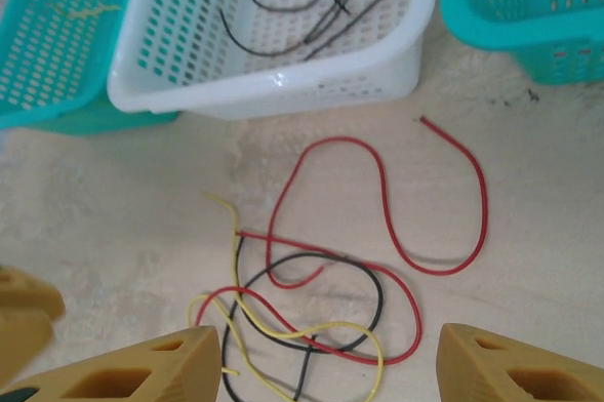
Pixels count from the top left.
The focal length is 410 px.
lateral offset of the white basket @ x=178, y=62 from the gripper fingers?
Estimate: 13.8 cm to the left.
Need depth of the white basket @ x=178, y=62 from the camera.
It's roughly 36.6 cm from the lens.
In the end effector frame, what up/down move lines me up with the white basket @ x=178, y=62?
Jog 1.8 cm up.
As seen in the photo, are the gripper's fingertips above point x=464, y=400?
Yes.
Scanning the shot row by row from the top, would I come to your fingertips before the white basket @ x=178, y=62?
No.
